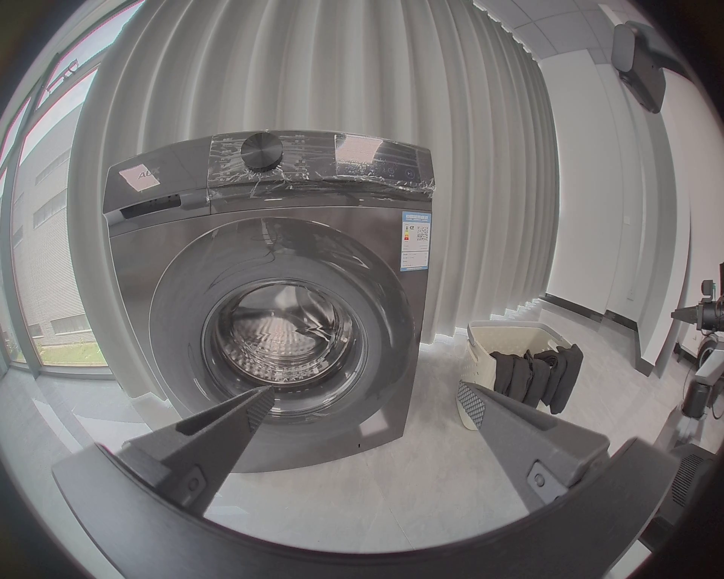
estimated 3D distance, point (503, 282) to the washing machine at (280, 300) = 157.7 centimetres
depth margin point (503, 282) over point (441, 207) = 44.6 centimetres
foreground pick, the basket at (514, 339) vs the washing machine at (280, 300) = The washing machine
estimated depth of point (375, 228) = 32.0 centimetres
